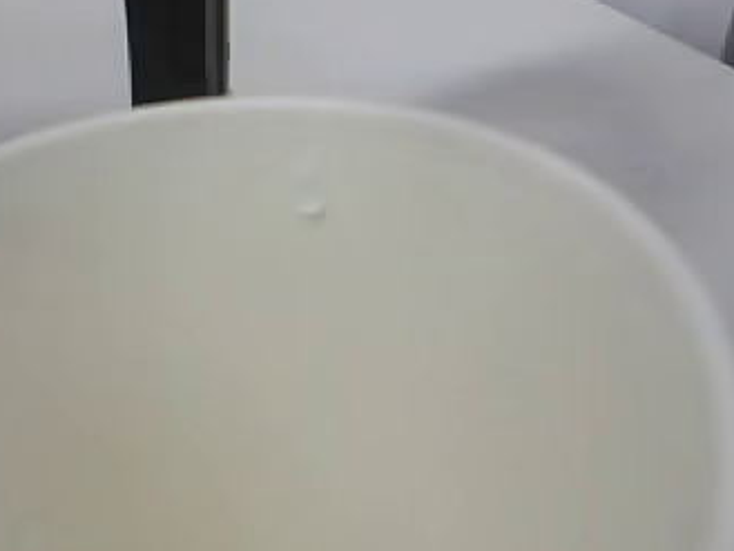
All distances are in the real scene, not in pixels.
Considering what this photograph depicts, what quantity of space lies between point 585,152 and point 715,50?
3.55 inches

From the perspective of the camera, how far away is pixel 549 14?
1.396 ft

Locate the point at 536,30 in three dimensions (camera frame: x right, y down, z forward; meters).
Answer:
(0.062, -0.091, 0.415)

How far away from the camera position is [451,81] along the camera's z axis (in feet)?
1.254

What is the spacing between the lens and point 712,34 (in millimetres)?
401

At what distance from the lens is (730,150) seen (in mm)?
346

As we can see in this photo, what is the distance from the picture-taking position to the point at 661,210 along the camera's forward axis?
319 millimetres

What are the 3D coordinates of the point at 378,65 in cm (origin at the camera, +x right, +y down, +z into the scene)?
(0.4, -7.5, 39.1)

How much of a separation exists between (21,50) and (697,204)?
246mm

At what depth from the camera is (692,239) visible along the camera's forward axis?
1.008 feet

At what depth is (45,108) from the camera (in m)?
0.366

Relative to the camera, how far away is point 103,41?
16.12 inches

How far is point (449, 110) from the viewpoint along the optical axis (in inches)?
14.37

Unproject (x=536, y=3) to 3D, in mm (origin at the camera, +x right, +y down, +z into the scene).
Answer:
(65, -105, 433)
